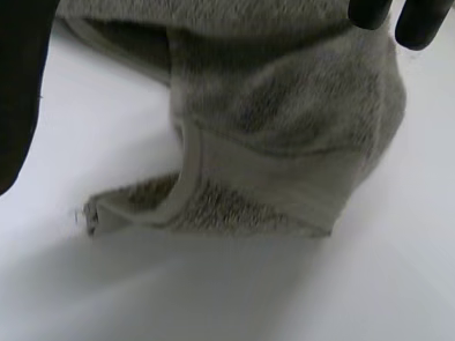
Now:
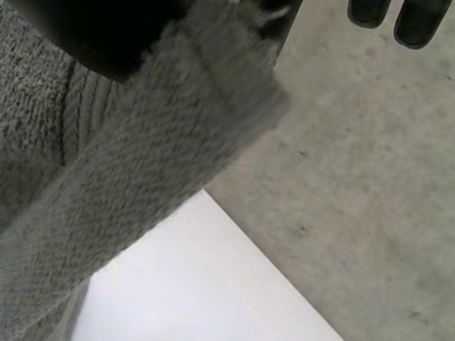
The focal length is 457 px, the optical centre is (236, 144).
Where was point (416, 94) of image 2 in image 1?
out of view
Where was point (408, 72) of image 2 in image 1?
out of view
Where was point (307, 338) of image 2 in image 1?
out of view
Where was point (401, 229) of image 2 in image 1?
out of view
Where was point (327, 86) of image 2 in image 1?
out of view
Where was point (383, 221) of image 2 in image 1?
out of view
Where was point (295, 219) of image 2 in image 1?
out of view
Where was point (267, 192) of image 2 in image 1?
out of view
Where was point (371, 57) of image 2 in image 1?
out of view
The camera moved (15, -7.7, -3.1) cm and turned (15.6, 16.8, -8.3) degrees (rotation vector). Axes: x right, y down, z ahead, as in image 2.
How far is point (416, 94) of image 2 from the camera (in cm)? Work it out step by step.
Match in image 1: out of view, so can't triangulate
Depth ≈ 65.6 cm
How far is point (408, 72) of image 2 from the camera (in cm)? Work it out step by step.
Match in image 1: out of view, so can't triangulate
Depth ≈ 66.1 cm
